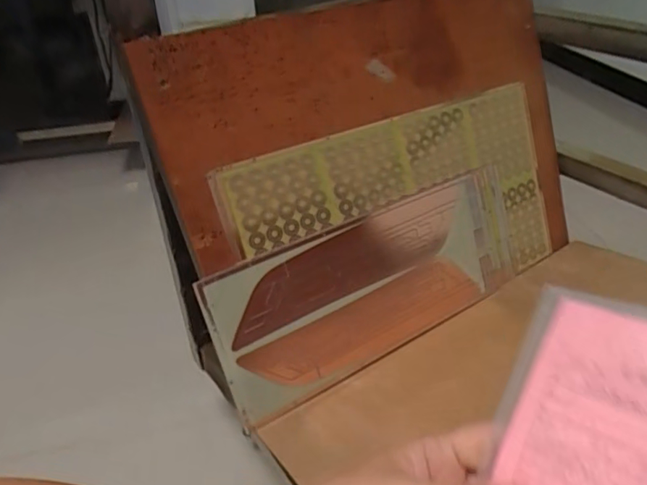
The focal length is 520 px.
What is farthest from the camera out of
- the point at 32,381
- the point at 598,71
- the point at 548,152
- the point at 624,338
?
the point at 598,71

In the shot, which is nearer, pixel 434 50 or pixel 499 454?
pixel 499 454

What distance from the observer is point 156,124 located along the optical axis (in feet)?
1.727

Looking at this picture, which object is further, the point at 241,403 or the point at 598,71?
the point at 598,71

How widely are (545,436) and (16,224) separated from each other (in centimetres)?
177.6

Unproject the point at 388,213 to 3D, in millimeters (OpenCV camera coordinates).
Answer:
(86, -39, 686)

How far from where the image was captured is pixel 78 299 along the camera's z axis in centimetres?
167.5

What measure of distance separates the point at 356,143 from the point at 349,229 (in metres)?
0.111

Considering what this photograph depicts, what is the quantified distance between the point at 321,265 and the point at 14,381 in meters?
1.336

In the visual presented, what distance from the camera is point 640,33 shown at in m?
0.665

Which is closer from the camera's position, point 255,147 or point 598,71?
point 255,147

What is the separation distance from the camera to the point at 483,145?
0.767 meters

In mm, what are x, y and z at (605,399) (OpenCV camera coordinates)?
(121, 68, 220)

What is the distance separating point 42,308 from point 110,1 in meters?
1.351

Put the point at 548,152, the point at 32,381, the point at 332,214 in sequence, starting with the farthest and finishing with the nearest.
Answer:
1. the point at 32,381
2. the point at 548,152
3. the point at 332,214

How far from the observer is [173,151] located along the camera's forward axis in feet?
1.774

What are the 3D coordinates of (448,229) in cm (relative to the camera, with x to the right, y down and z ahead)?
(17.8, -1.9, 73.4)

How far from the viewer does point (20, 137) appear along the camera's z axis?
1.682 metres

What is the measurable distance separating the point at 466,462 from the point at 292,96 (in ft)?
1.535

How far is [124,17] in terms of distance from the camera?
0.518 meters

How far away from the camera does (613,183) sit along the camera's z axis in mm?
792

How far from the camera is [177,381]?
1.656m

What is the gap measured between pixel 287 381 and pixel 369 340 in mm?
123
